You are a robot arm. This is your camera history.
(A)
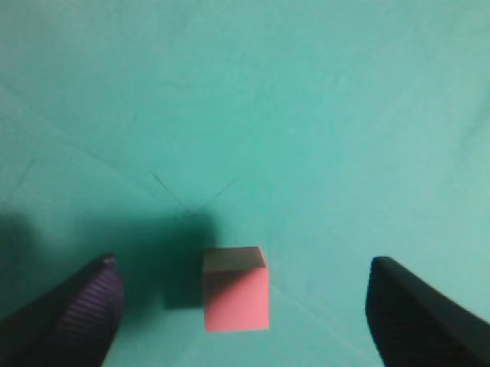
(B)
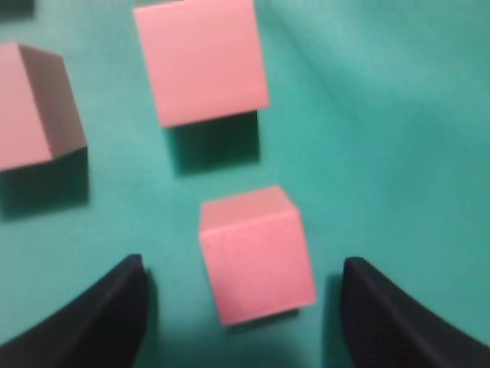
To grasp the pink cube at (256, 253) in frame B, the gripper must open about 0.03 metres.
